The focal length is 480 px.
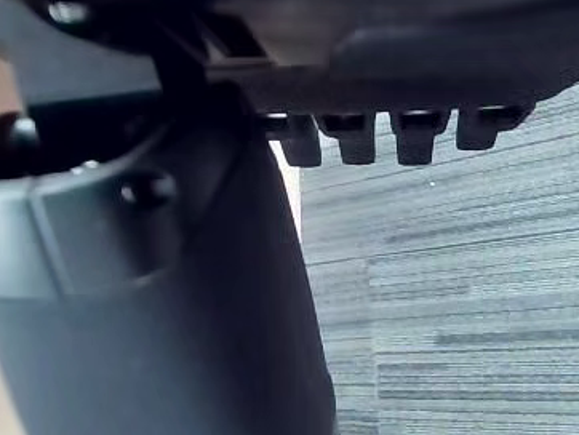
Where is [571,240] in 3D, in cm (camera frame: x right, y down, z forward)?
(34.5, 2.8, 55.0)

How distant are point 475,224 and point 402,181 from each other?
0.428 ft

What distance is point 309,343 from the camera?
7.9cm

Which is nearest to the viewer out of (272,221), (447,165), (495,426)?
(272,221)

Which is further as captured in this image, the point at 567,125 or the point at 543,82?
the point at 567,125

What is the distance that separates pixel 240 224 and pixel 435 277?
62.6 centimetres

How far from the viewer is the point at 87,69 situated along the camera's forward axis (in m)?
0.056

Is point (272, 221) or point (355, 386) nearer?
point (272, 221)

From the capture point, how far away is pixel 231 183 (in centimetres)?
6.3

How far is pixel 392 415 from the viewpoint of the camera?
65.3cm

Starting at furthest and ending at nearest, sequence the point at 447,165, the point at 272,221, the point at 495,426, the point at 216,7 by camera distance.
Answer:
the point at 447,165
the point at 495,426
the point at 272,221
the point at 216,7

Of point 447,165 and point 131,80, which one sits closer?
point 131,80

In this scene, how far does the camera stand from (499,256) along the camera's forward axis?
0.600 metres

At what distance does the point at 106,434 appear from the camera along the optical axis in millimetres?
60

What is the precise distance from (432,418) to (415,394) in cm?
3.8

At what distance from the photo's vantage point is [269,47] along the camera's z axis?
0.190ft

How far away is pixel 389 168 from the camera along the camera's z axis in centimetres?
72.0

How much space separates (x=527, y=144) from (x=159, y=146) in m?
0.644

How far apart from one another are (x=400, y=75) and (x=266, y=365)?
0.042 m

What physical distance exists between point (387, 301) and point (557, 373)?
0.788 ft

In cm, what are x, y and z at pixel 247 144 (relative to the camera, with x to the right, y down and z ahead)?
(-0.6, -1.0, 6.7)

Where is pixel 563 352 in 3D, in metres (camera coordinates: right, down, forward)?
(0.327, 0.162, 0.537)

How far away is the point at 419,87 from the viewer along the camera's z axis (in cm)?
6.6
